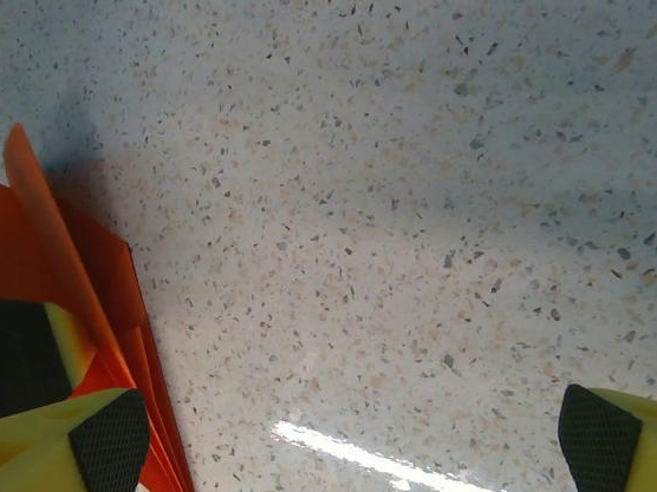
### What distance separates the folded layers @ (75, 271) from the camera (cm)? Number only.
20.5

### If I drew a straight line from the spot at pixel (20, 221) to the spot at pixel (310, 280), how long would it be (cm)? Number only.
17.6

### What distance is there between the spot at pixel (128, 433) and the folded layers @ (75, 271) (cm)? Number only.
14.0

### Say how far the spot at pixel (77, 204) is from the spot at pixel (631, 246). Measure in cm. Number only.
23.3

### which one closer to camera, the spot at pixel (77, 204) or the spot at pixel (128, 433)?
spot at pixel (128, 433)

